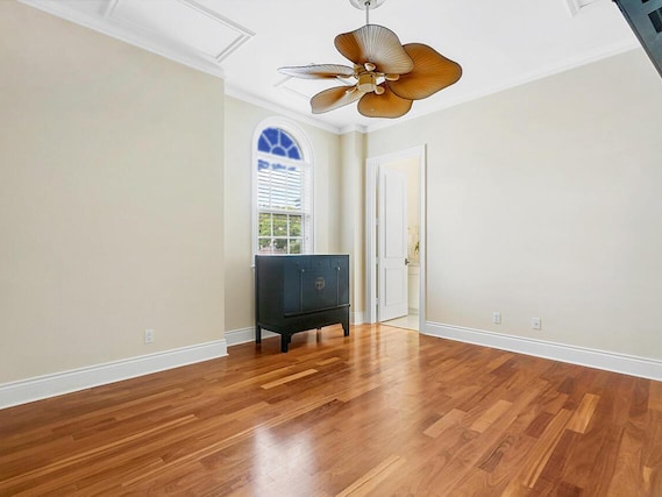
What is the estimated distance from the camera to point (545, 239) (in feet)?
11.0

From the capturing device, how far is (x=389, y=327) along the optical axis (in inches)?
187

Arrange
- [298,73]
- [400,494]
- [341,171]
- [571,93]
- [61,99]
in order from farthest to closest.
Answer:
[341,171], [571,93], [61,99], [298,73], [400,494]

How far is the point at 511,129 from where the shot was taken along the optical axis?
141 inches

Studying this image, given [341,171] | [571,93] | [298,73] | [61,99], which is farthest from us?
[341,171]

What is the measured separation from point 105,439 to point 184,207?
1.92m

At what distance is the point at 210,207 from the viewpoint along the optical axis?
345 cm

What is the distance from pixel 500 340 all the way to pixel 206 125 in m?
3.72

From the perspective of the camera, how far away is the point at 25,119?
2.49m

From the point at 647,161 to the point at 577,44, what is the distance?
1.14 meters

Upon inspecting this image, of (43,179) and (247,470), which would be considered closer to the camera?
(247,470)

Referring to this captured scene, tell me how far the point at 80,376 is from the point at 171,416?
963mm

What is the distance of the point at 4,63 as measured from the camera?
7.94 feet

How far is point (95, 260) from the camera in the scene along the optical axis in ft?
9.13

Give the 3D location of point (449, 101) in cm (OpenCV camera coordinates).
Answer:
(140, -172, 406)

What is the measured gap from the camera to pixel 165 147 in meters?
3.15

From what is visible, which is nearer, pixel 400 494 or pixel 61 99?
pixel 400 494

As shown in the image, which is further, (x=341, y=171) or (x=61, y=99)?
(x=341, y=171)

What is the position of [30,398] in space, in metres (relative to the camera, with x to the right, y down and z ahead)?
(-2.09, 1.05, 2.51)

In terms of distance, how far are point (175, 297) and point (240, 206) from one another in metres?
1.30

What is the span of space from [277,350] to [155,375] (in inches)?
45.7

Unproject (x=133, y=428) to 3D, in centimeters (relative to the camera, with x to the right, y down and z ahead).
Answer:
(-119, 108, 214)

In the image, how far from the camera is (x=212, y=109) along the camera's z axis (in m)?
3.47
